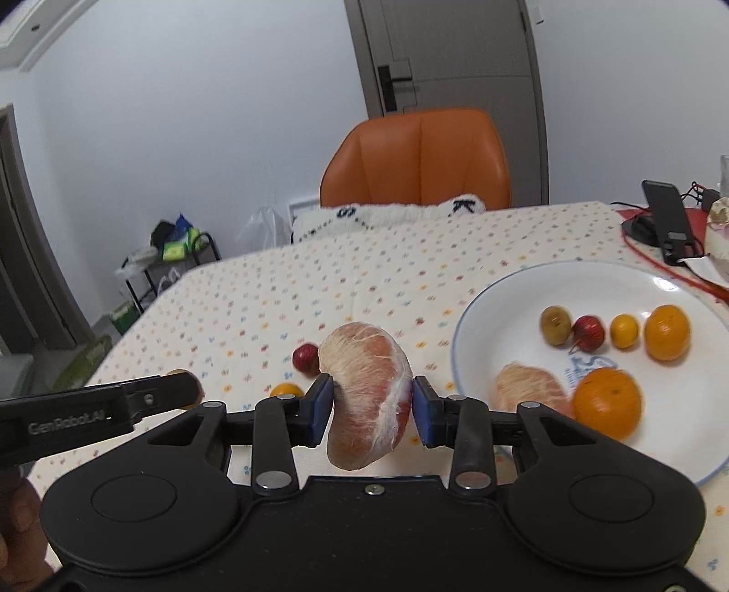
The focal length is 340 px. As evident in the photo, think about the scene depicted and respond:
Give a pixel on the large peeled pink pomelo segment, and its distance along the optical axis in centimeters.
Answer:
(370,393), 13.0 centimeters

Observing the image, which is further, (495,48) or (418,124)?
(495,48)

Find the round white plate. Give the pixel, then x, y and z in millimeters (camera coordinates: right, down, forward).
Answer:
(510,296), at (100, -3, 238)

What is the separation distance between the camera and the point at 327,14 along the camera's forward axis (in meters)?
1.178

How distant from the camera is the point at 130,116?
4.510ft

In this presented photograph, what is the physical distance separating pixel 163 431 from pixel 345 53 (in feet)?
5.645

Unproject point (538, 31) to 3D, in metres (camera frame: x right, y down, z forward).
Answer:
(0.781, -1.287, 1.094)

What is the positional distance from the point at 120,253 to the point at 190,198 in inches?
30.22

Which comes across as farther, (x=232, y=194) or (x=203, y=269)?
(x=232, y=194)

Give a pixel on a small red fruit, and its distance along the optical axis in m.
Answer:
[305, 357], 0.246 m

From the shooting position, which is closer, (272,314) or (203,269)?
(272,314)

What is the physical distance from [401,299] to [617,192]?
116.5 cm

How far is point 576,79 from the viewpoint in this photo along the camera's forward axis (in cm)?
99.1

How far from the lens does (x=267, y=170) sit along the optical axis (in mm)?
1607

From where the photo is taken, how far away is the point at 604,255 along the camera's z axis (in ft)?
1.042

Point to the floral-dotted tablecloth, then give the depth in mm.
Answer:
(409, 255), 403 mm

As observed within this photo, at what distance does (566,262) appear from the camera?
0.245m

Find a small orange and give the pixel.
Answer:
(285, 390)

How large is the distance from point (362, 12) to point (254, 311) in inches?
62.25

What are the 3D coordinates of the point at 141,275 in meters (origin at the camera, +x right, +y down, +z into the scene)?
(-1.497, -0.161, 1.810)

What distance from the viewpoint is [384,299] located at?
0.329 meters

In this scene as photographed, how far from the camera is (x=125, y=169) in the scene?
1.544 m
